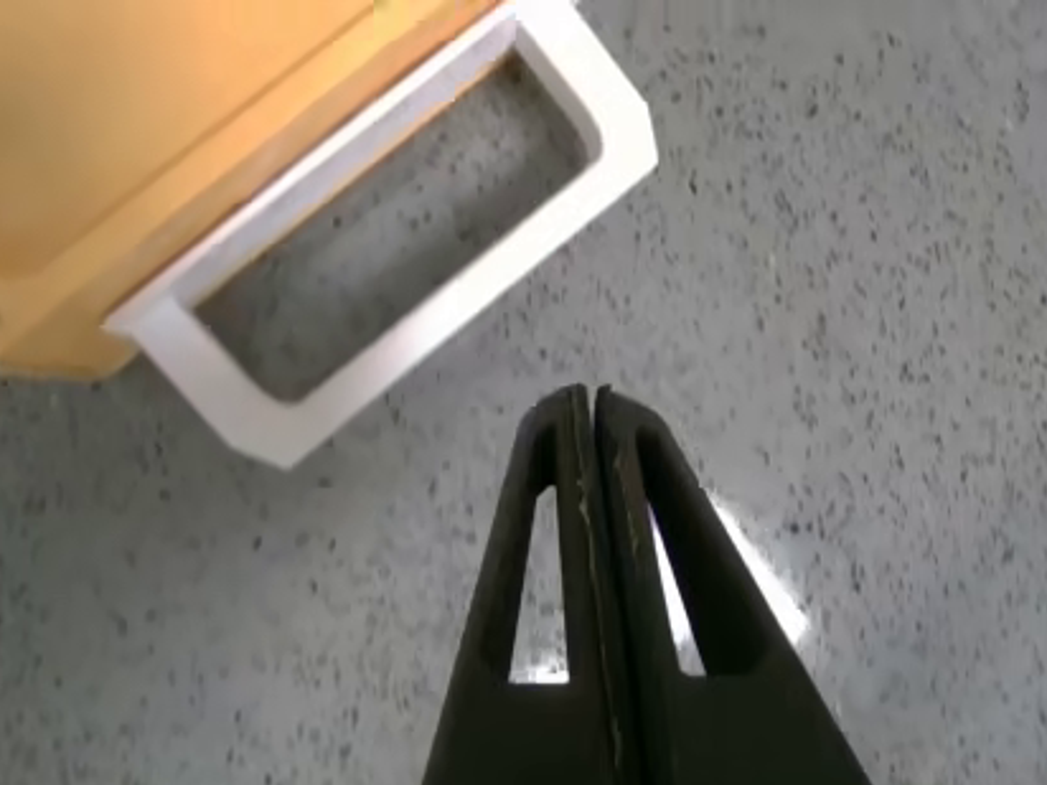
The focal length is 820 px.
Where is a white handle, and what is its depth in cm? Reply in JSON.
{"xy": [273, 430], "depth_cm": 21.5}
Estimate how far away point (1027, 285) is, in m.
0.290
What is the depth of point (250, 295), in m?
0.253
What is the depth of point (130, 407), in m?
0.250
